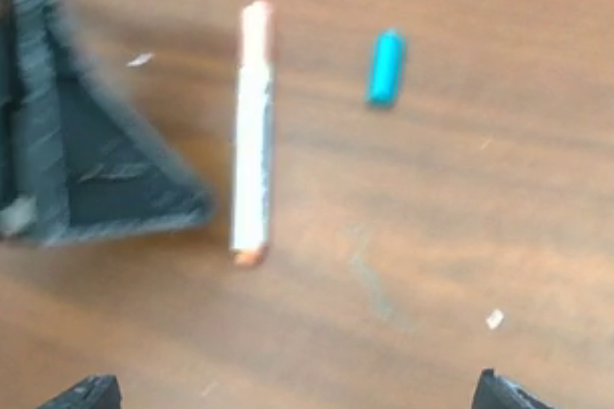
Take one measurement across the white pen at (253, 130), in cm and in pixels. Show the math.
Real span ≈ 12.6 cm
Opposite edges: (248, 266), (259, 1)
Span in pixels = √((259 - 248)² + (266 - 1)²) = 265 px
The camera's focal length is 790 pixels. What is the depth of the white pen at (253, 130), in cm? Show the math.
Distance = focal length × real span / span in pixels = 790 × 12.6 / 265 = 37.6 cm
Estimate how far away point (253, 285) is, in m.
0.363
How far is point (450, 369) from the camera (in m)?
0.339
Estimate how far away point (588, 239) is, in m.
0.332
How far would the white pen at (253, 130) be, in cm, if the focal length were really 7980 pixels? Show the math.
Distance = focal length × real span / span in pixels = 7980 × 12.6 / 265 = 379.4 cm
